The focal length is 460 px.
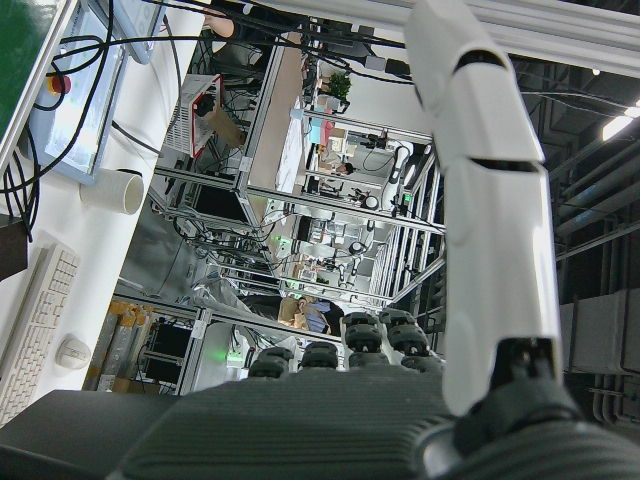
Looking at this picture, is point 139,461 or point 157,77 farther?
point 157,77

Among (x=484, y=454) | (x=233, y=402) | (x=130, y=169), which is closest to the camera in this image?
(x=484, y=454)

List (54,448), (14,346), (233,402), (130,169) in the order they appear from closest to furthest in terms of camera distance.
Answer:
(233,402) < (54,448) < (14,346) < (130,169)

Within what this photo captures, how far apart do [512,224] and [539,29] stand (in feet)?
1.741

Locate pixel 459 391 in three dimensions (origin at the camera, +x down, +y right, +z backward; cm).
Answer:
(2.9, 2.7, -9.0)

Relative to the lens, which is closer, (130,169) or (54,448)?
(54,448)

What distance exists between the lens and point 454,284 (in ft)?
0.311

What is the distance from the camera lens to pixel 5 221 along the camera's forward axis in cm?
65.5

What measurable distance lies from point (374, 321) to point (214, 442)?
13.2cm

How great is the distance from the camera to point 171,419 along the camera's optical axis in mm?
105

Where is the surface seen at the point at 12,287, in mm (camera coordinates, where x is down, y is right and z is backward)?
(74, -516, -772)

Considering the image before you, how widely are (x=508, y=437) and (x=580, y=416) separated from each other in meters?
0.013

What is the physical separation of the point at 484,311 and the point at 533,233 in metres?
0.018

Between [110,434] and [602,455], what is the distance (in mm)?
668

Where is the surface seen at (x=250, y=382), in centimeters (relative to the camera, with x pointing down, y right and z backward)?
(3.7, -1.9, -12.3)

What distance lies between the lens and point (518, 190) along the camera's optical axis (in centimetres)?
9.1

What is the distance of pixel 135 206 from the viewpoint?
981mm

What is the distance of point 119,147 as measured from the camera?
40.39 inches

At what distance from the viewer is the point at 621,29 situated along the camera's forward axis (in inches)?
20.28

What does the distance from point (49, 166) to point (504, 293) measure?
0.644 meters

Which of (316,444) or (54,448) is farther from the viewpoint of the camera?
(54,448)

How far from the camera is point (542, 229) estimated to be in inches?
3.51

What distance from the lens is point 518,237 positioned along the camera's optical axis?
8.8 cm
